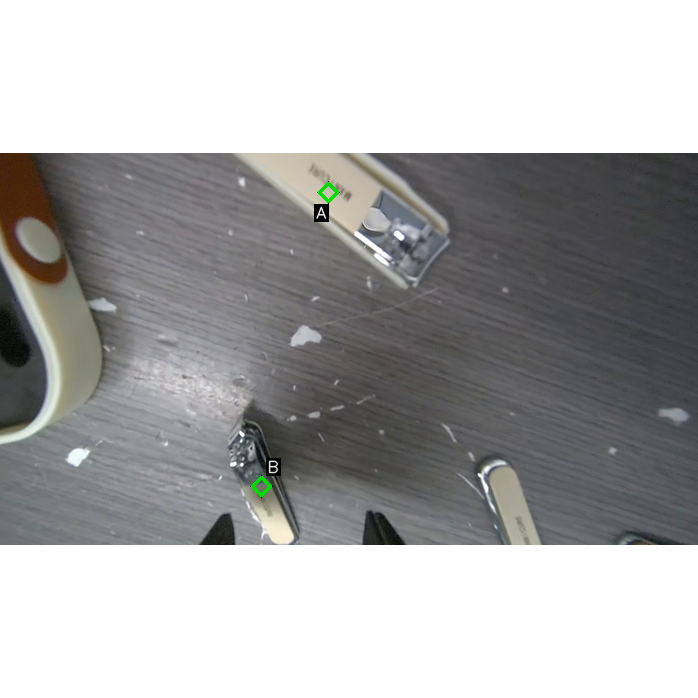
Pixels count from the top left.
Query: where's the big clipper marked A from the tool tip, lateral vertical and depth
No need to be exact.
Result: Right by 0 inches, up by 4 inches, forward by 1 inch.
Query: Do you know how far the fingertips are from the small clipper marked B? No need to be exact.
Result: 1 inch.
